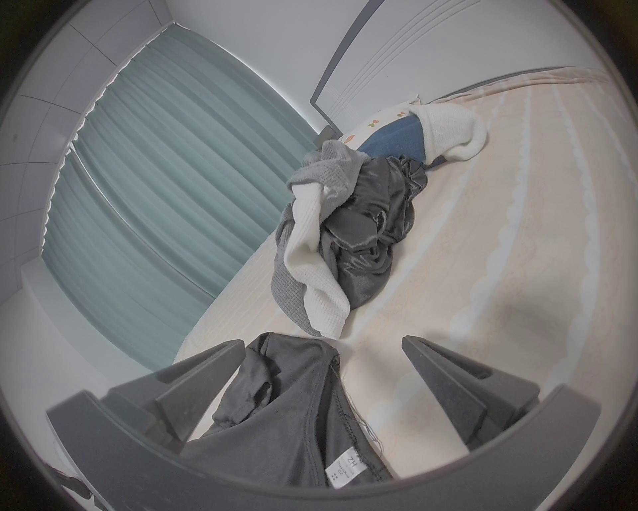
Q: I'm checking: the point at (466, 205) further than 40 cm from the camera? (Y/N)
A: N
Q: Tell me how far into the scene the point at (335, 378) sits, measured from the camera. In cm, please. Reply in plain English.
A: Depth: 13.1 cm.
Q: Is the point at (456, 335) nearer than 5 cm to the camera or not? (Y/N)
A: N
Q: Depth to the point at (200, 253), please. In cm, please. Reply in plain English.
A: The camera is 131.7 cm from the point at (200, 253).
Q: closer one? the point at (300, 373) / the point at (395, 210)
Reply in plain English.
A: The point at (300, 373) is closer to the camera.
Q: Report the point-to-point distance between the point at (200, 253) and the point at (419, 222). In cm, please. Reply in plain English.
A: That's roughly 160.6 cm.
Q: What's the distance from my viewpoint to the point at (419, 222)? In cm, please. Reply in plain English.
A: It's roughly 19.4 cm from the lens.
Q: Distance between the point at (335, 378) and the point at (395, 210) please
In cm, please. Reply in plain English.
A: About 20.7 cm apart.
